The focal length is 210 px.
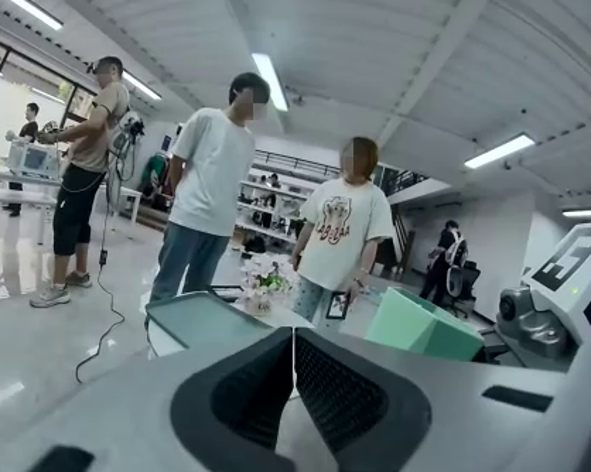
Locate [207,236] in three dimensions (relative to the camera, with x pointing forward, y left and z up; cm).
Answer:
(106.5, 46.0, -0.6)

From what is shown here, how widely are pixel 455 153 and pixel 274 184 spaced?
11.073 feet

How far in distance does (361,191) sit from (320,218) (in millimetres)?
281

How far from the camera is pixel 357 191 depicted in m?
1.174

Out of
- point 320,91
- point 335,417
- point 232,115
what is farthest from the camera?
point 320,91

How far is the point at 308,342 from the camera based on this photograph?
0.311ft

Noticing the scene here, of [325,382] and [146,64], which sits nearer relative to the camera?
[325,382]

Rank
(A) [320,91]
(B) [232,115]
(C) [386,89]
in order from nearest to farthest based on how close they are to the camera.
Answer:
(B) [232,115]
(C) [386,89]
(A) [320,91]

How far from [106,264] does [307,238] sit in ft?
7.095

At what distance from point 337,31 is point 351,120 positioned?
6.075 ft

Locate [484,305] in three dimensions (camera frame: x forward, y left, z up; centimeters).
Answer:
(350.6, -388.6, -149.2)

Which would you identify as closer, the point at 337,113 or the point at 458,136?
the point at 458,136

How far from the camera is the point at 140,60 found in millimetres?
2197

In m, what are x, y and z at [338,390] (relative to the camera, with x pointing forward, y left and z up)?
(0.074, -0.017, -0.061)

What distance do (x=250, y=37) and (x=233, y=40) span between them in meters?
0.402

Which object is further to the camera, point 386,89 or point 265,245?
point 265,245

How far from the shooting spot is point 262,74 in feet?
6.750

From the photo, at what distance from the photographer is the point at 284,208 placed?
372.0 centimetres

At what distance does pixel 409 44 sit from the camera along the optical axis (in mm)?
1462

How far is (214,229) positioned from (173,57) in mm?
3264

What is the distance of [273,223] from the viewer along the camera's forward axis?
3953mm

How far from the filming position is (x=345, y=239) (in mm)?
1160

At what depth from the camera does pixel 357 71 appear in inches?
82.99
